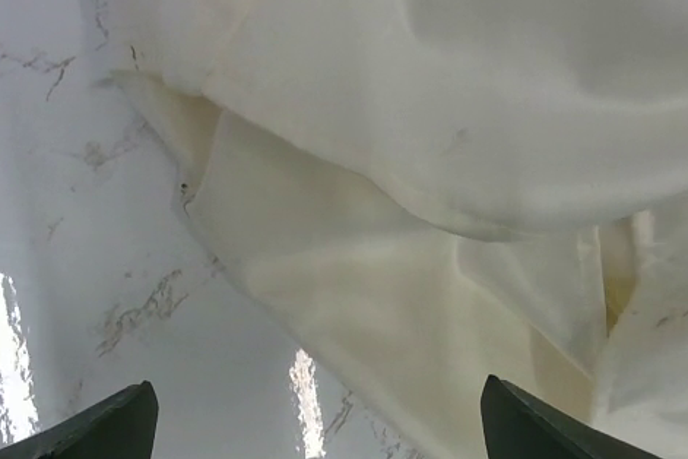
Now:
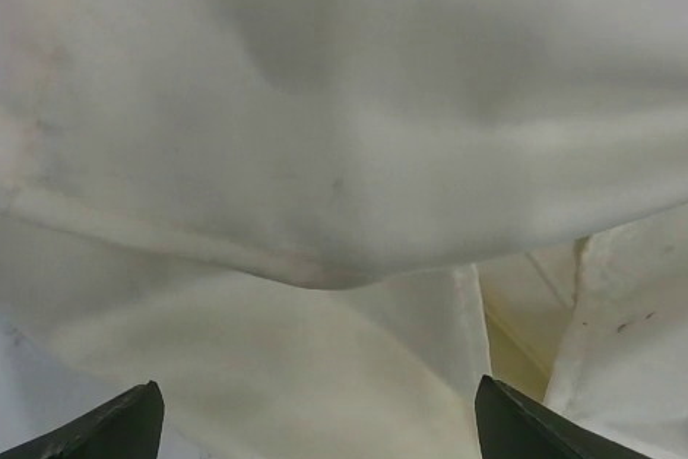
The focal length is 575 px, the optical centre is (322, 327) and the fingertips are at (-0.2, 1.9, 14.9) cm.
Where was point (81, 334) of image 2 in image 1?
[264, 271]
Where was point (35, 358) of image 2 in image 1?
[226, 287]
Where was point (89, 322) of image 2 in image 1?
[273, 262]
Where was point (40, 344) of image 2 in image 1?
[233, 273]
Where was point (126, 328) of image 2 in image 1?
[303, 268]
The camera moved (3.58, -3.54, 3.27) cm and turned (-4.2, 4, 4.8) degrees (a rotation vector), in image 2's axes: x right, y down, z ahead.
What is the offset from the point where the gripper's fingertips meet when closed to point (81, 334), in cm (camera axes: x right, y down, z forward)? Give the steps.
Same point in image 1: (264, 271)
Lens distortion: small
With the camera's turn undone = (264, 271) rotated by (4.2, -4, -4.8) degrees = (216, 234)
Shift in x = 216 - 81 = 135 px
Pixels from centre = 216 - 322 = -106 px
Depth = (focal length × move right - pixels from centre × move ahead) / shift = (575 × 3.58 - (-106) × 3.27) / 135 = (2058.5 - (-346.62)) / 135 = 2405.12 / 135 = 17.8 cm
Right of the camera = (x - centre x) × depth / focal length = (81 - 322) × 17.8 / 575 = -7.5 cm
Down from the camera = (y - centre y) × depth / focal length = (334 - 327) × 17.8 / 575 = 0.2 cm
Offset = (right, down, depth) - fingertips = (-7.5, 0.2, 17.8) - (-0.2, 1.9, 14.9) = (-7.3, -1.7, 2.9) cm
Would closing now pinch that exact spot? no
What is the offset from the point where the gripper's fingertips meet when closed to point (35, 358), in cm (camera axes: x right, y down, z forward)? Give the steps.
Same point in image 1: (226, 287)
Lens distortion: small
With the camera's turn undone = (226, 287) rotated by (4.2, -4, -4.8) degrees = (178, 254)
Shift in x = 178 - 35 = 143 px
Pixels from centre = 178 - 322 = -144 px
Depth = (focal length × move right - pixels from centre × move ahead) / shift = (575 × 3.58 - (-144) × 3.27) / 143 = (2058.5 - (-470.88)) / 143 = 2529.38 / 143 = 17.7 cm
Right of the camera = (x - centre x) × depth / focal length = (35 - 322) × 17.7 / 575 = -8.8 cm
Down from the camera = (y - centre y) × depth / focal length = (358 - 327) × 17.7 / 575 = 1.0 cm
Offset = (right, down, depth) - fingertips = (-8.8, 1.0, 17.7) - (-0.2, 1.9, 14.9) = (-8.6, -0.9, 2.8) cm
Would closing now pinch that exact spot? no
